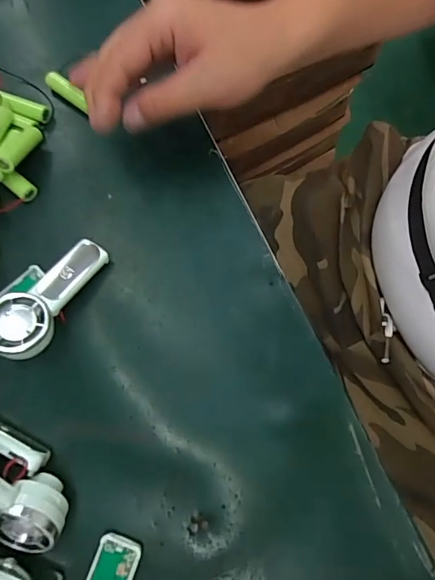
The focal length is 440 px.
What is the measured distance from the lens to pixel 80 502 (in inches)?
11.58

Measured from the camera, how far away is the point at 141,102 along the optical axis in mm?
284

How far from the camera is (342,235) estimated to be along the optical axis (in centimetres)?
44.7

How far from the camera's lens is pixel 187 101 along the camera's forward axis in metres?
0.279

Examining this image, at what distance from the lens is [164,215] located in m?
0.345

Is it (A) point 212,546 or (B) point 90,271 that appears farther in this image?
(B) point 90,271

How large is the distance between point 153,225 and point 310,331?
0.144 metres

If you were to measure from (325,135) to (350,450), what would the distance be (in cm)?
75.6

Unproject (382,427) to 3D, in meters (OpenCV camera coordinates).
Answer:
(0.162, 0.132, 0.444)

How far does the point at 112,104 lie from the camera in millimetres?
277

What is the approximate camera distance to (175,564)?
28.3 cm

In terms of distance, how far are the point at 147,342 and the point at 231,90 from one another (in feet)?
0.603

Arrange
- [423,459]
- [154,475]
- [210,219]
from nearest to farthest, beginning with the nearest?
[154,475]
[210,219]
[423,459]

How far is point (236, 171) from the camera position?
0.840m

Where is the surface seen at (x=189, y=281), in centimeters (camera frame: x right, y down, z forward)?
(-2.1, -0.8, 33.2)

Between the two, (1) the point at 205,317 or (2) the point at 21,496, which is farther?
(1) the point at 205,317

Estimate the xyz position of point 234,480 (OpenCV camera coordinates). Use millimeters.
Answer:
(11, 119, 296)

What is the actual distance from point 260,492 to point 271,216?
269 millimetres

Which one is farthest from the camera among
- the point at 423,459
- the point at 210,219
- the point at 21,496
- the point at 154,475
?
the point at 423,459

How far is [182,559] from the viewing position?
0.285m

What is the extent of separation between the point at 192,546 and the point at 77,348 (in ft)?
0.470

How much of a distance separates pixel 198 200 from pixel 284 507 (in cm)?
22.3
